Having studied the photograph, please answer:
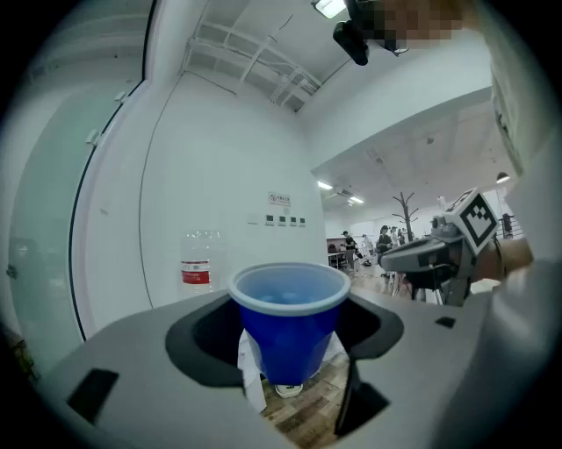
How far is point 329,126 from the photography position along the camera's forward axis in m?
1.425

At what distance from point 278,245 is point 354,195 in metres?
4.927

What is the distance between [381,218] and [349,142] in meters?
5.473

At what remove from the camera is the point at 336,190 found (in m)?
4.326

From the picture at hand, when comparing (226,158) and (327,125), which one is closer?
(226,158)

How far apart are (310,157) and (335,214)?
4673mm

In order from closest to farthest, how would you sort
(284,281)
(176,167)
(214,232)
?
(284,281)
(214,232)
(176,167)

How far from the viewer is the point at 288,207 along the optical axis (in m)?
1.315

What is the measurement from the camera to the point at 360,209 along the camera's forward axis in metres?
5.540

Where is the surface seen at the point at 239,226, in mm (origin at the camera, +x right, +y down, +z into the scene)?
(-327, 20, 977)

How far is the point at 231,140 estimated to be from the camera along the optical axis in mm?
1058

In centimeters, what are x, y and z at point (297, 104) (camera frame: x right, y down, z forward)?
(25.0, -202.4, 178.4)

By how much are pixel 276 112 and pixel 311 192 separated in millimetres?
1271

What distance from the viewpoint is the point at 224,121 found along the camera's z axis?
1043 mm

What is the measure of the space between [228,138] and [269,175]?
52.6 cm

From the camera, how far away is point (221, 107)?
3.429 ft

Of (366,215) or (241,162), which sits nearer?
(241,162)

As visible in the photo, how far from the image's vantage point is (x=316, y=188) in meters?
1.685

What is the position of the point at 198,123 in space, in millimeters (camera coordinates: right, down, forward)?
(-741, -889, 878)

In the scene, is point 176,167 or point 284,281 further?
point 176,167

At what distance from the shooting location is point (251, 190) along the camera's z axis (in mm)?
1099

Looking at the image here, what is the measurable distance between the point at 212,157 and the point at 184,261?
83.3 centimetres

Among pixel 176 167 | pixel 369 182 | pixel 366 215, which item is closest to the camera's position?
pixel 176 167
